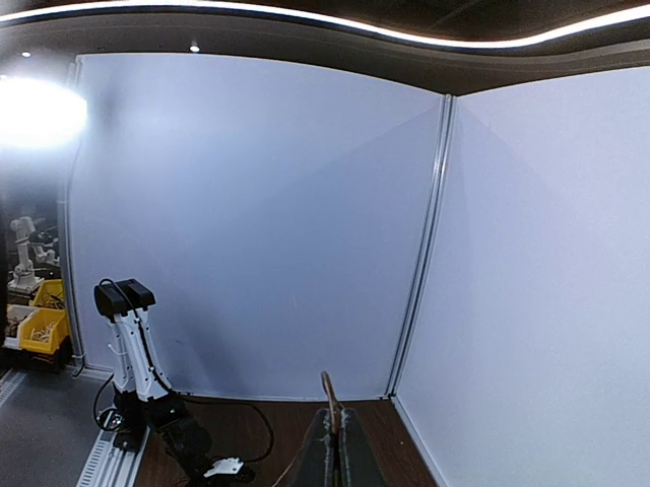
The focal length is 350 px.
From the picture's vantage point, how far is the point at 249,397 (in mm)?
935

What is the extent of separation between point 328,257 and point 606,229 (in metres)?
0.668

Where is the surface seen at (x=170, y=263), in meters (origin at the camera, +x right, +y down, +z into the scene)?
(-0.418, 0.057, 0.837)

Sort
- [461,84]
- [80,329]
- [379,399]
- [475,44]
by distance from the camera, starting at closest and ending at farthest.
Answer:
[80,329] < [379,399] < [475,44] < [461,84]

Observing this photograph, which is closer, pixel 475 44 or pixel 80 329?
pixel 80 329

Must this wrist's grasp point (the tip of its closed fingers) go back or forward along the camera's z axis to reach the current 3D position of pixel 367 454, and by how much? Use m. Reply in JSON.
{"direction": "back", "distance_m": 0.025}

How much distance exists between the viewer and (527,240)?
584mm

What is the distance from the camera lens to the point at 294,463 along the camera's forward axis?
2.339 feet

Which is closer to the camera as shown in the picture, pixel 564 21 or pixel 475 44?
pixel 564 21

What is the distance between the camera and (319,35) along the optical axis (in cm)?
283.6

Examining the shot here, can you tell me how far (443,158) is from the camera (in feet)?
2.941

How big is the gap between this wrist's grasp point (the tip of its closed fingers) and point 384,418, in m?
0.969

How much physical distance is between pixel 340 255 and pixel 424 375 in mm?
419

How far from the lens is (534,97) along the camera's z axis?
561 millimetres

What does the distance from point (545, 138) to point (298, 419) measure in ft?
2.997

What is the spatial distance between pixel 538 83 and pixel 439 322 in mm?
629

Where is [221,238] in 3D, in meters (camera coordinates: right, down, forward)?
(-0.275, -0.006, 0.851)

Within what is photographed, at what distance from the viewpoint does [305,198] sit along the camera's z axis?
0.868 metres

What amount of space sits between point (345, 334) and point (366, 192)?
1.366ft

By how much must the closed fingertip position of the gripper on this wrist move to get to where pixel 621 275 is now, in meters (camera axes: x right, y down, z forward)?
(0.421, -0.005, 0.283)

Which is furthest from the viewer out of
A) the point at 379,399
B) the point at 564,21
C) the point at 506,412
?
the point at 564,21

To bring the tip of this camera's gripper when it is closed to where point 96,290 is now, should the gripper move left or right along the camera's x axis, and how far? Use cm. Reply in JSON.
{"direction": "left", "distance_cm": 46.9}

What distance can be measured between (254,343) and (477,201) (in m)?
0.705

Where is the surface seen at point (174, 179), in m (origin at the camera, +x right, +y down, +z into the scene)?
(-0.386, -0.155, 0.787)

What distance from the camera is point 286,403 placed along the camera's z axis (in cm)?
93.8

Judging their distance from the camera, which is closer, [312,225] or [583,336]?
[583,336]

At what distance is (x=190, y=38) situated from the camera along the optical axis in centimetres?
263.1
